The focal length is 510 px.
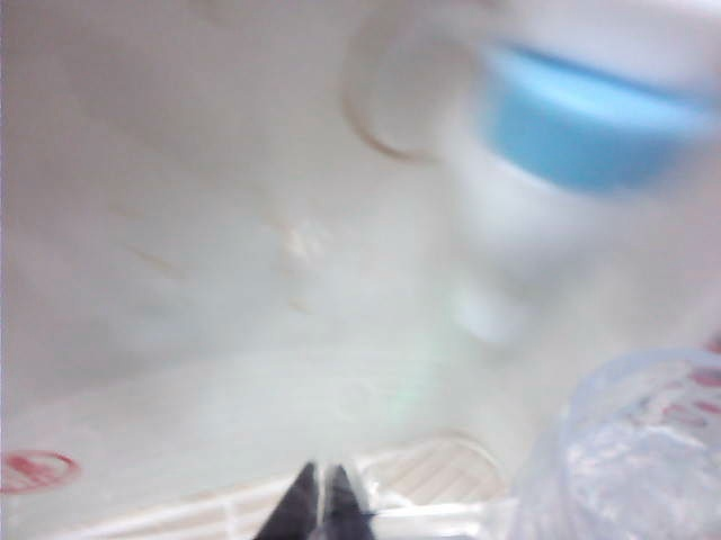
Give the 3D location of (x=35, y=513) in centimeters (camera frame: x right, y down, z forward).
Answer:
(-10.9, 7.9, 16.6)

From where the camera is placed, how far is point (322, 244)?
0.402 feet

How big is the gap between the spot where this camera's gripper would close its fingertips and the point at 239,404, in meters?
0.072

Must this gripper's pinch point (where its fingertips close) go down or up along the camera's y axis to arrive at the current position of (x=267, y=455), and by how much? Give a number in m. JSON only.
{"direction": "down", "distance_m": 0.030}

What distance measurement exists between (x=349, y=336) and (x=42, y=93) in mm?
97

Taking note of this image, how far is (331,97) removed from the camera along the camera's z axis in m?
0.096

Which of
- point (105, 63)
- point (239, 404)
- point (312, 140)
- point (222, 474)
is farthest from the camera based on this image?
point (222, 474)

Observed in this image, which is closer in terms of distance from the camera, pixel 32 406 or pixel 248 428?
pixel 32 406

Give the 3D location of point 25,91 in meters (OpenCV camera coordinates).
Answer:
(-0.054, -0.028, 0.080)

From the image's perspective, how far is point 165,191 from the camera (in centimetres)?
10.0

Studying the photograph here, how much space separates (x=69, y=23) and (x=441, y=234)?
89 millimetres

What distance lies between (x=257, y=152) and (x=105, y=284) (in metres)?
0.045

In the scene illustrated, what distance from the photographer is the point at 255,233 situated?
11.4cm

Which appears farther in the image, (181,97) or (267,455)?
(267,455)

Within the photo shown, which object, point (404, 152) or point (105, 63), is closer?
point (105, 63)

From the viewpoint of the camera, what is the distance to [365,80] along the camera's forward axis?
95 mm

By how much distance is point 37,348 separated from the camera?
11.7 cm

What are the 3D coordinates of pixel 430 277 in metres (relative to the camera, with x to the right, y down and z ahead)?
(0.017, 0.002, 0.144)

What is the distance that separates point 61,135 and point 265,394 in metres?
0.099

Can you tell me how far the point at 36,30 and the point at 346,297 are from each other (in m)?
0.088

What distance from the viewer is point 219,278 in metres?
0.120

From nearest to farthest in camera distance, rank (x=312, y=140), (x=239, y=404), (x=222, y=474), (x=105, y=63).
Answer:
(x=105, y=63) → (x=312, y=140) → (x=239, y=404) → (x=222, y=474)

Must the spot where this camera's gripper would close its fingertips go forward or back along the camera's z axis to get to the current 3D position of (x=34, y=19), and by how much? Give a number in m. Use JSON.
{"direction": "back", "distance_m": 0.022}

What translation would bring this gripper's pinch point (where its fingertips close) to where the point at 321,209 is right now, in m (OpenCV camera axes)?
(-0.002, -0.052, 0.020)

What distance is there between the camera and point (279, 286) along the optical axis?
0.128 m

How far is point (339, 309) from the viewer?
0.466ft

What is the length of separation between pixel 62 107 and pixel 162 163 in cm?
1.8
